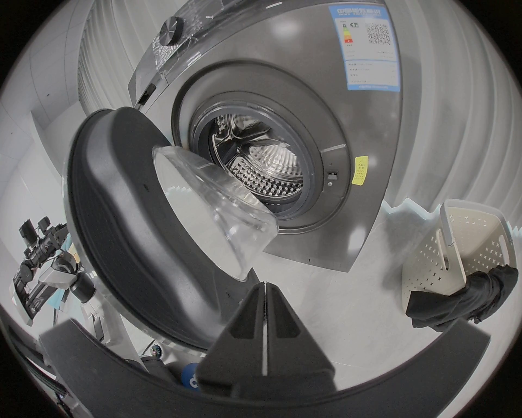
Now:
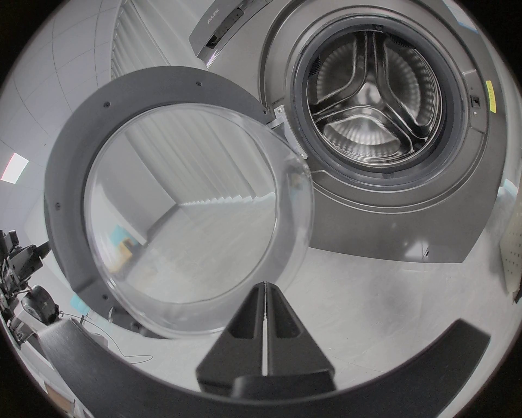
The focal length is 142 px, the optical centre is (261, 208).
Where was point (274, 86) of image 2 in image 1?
[184, 144]
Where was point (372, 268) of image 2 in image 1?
[273, 264]
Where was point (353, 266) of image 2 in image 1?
[260, 260]
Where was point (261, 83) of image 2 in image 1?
[177, 140]
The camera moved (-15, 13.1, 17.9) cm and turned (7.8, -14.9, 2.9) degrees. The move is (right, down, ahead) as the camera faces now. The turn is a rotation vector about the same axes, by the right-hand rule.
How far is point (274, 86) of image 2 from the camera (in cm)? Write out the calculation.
Match in image 1: (184, 144)
Lens distortion: too large to triangulate
Depth ≈ 23.3 cm
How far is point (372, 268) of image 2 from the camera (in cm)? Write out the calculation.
Match in image 1: (273, 264)
Lens distortion: too large to triangulate
Depth ≈ 38.9 cm
